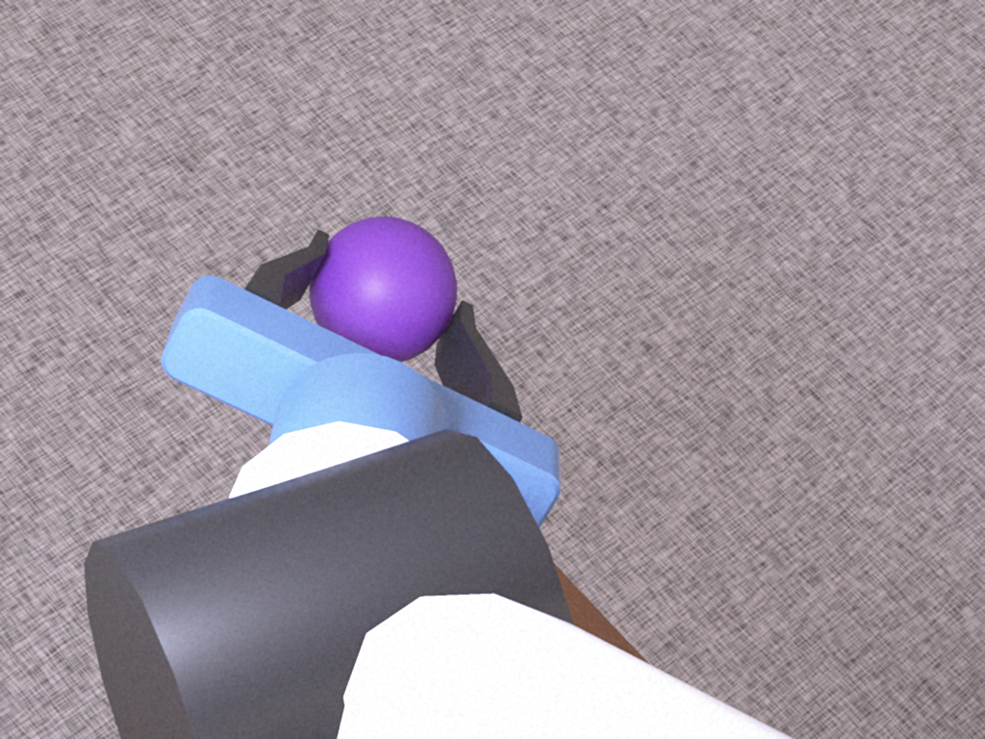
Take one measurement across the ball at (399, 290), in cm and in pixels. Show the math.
Real size ≈ 5.3 cm
Edges: (324, 256), (452, 314)
Size in the image = √((452 - 324)² + (314 - 256)²) = 141 px
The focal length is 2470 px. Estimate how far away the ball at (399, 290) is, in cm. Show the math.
Distance = focal length × real size / size in the image = 2470 × 5.3 / 141 = 92.8 cm
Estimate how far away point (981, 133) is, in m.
2.41
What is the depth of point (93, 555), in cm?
69.6
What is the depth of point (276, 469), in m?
0.74
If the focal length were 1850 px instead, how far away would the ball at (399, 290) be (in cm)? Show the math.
Distance = focal length × real size / size in the image = 1850 × 5.3 / 141 = 69.5 cm
